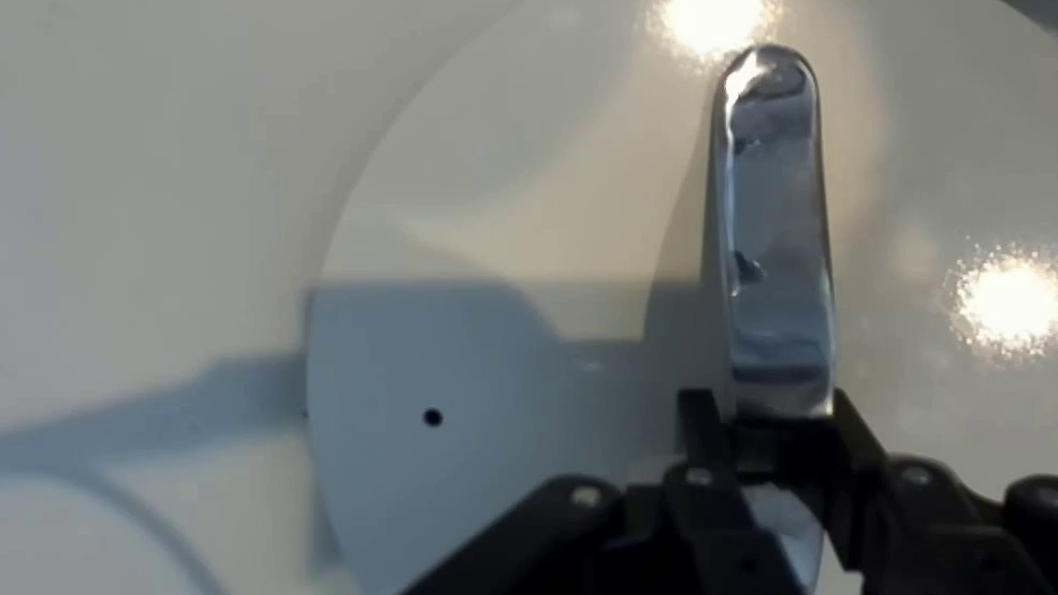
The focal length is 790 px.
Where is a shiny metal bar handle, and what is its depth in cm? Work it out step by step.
Location: (765, 125)
Edge pixels: (761, 46), (782, 417)
Size in pixels = √((782 − 761)² + (417 − 46)²) = 372 px
Physical size ≈ 7.5 cm
Distance = focal length × physical size ÷ size in pixels = 790 × 7.5 ÷ 372 = 15.9 cm
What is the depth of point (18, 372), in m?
0.199
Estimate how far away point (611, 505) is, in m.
0.119
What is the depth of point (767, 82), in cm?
15.8
